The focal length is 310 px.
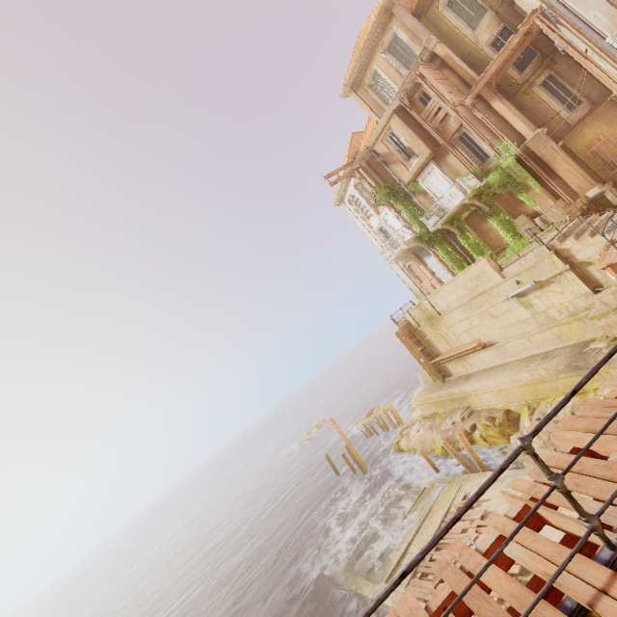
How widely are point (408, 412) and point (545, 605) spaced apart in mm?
36153

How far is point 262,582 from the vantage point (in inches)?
931

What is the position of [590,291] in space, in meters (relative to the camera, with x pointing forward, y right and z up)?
(13.07, 11.95, 0.71)

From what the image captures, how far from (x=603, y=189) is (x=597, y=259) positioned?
17.9 ft

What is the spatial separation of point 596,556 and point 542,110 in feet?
74.9

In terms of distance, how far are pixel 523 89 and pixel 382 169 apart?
9.37 meters

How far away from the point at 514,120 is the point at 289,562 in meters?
33.0

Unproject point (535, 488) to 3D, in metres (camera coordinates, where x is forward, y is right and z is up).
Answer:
(3.21, 2.36, -1.87)

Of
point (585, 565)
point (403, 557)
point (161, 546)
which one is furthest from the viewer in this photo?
point (161, 546)

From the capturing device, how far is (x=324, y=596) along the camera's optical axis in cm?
1739

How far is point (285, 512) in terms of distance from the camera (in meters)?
34.1

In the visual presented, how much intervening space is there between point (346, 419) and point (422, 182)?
44.0 meters

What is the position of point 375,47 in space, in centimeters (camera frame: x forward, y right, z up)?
(2059, 447, 1741)

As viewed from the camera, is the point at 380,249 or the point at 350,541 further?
the point at 380,249

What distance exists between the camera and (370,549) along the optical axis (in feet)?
55.0

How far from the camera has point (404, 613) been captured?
117 inches

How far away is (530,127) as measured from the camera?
55.3 feet

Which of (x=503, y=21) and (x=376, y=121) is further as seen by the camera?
(x=376, y=121)

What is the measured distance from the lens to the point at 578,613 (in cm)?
215

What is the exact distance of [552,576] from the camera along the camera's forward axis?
7.27 ft

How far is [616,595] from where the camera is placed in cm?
202

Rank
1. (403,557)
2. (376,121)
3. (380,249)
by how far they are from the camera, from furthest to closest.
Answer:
(380,249), (376,121), (403,557)

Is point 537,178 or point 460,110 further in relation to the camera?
point 460,110
